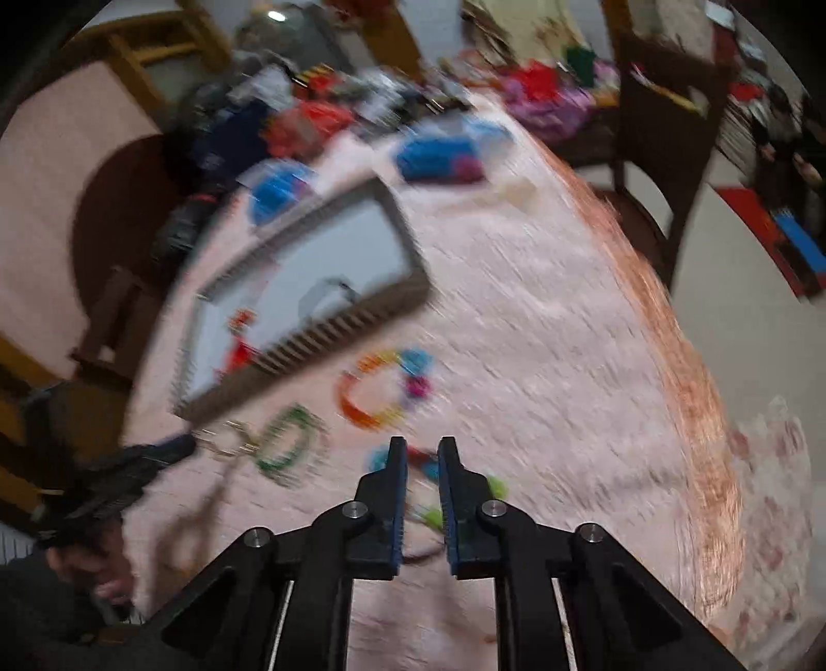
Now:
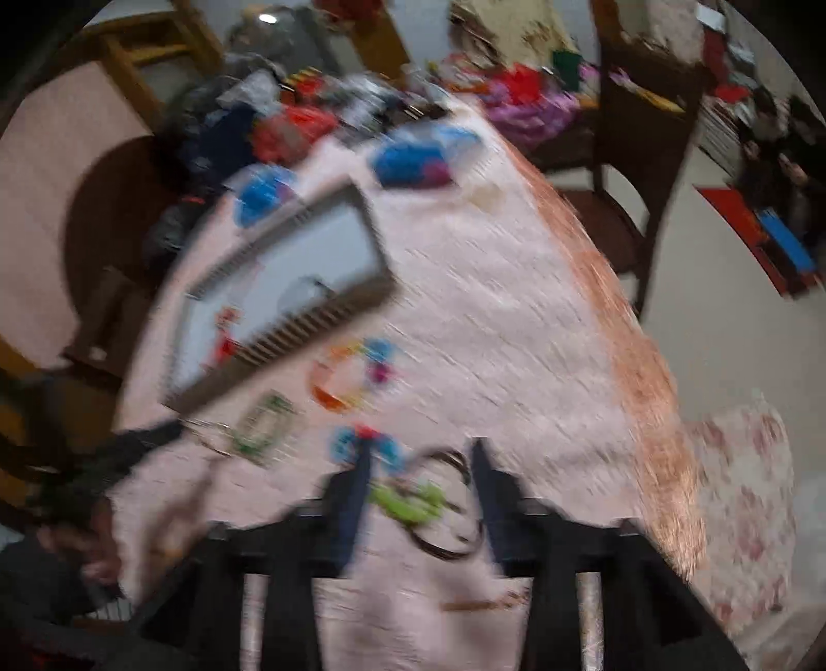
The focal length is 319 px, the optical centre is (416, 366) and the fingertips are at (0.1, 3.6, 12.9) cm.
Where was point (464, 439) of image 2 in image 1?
[513, 462]
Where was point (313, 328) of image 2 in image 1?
[338, 334]
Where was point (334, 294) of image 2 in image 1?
[361, 298]
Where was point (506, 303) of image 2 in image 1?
[551, 310]
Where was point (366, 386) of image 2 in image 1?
[400, 401]
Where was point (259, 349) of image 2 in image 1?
[278, 357]
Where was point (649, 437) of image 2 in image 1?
[700, 457]
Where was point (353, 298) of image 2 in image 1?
[383, 302]
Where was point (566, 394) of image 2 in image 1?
[618, 411]
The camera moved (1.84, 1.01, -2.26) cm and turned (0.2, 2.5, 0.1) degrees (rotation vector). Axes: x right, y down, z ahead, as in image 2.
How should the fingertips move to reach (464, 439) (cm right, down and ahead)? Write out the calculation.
Match in image 1: (513, 462)
Lens distortion: too large to triangulate
Estimated depth ~ 20.5 cm
Right of the camera ~ 3.2 cm
Down from the camera ~ 4.9 cm
Offset = (right, down, depth) - fingertips = (3.2, 4.9, 20.5) - (0.1, 3.6, 12.9) = (3.1, 1.3, 7.6) cm
Between the fingers? no
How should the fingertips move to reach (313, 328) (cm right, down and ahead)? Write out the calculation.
Match in image 1: (338, 334)
Lens distortion: too large to triangulate
Estimated depth ~ 29.0 cm
Right of the camera ~ -9.8 cm
Down from the camera ~ -3.6 cm
Offset = (right, down, depth) - fingertips = (-9.8, -3.6, 29.0) - (0.1, 3.6, 12.9) = (-9.9, -7.2, 16.1) cm
Between the fingers? no
